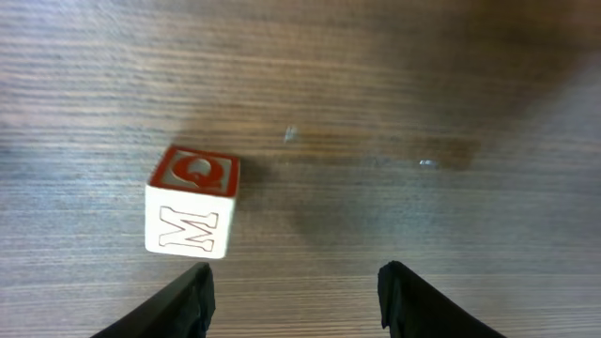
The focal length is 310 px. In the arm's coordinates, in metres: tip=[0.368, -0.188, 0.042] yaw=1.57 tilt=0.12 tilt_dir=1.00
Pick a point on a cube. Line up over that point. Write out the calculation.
Cube: at (194, 178)
Spot straight below the gripper: (287, 186)
Gap right in the image ≈ -0.034 m
Gap up in the image ≈ 0.019 m
Image right, in the arm's axes = (cos(yaw), sin(yaw)) = (cos(1.57), sin(1.57)) = (0.001, 1.000)
Image up, in the arm's axes = (-sin(yaw), cos(yaw)) = (-1.000, 0.001)
Move = gap right · image right + gap up · image up = -0.034 · (0.001, 1.000) + 0.019 · (-1.000, 0.001) = (-0.019, -0.034) m
New position = tip + move = (0.368, -0.188) + (-0.019, -0.034) = (0.349, -0.222) m
Distance to move = √((-0.019)² + (-0.034)²) = 0.039 m
Lined up already (within 0.02 m)? 0.039 ≥ 0.02, so no
